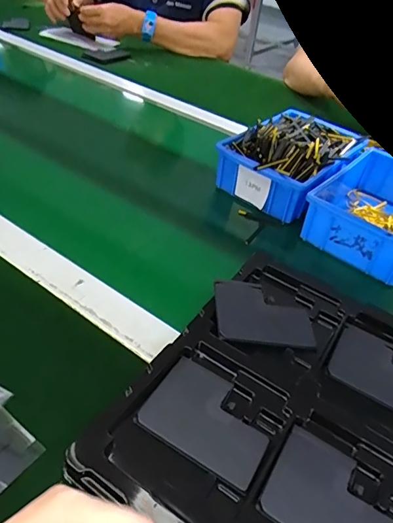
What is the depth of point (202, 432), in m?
0.309
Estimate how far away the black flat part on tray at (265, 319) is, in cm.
38.8
